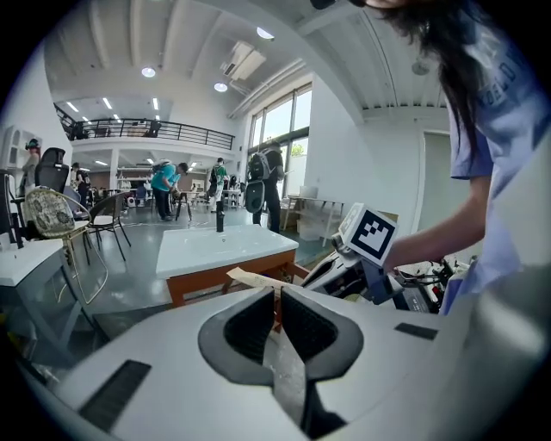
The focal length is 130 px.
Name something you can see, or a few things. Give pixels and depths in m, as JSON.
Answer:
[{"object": "sink", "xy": [219, 245], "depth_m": 0.548}]

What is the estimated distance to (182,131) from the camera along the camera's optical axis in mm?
4071

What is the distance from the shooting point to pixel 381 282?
0.498 feet

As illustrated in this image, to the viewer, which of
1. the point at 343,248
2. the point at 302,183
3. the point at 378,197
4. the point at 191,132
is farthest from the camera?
the point at 191,132

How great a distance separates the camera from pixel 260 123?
452.6 cm

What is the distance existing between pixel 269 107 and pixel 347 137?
3.838 m

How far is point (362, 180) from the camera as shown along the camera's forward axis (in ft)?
6.648

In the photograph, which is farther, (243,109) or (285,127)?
(243,109)

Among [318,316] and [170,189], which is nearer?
[318,316]

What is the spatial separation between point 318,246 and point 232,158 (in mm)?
5763

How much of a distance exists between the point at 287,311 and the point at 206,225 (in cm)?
280.4

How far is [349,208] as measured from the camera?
2.247 meters

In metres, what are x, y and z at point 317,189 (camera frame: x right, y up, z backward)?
(0.807, 0.675, -2.533)

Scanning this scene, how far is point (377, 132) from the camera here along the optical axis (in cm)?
167.3

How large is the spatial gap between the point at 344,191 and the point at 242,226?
217.7 cm

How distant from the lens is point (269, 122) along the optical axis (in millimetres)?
4153

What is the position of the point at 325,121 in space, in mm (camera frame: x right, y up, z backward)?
(1041, 2223, -2338)

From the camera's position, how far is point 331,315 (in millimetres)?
61
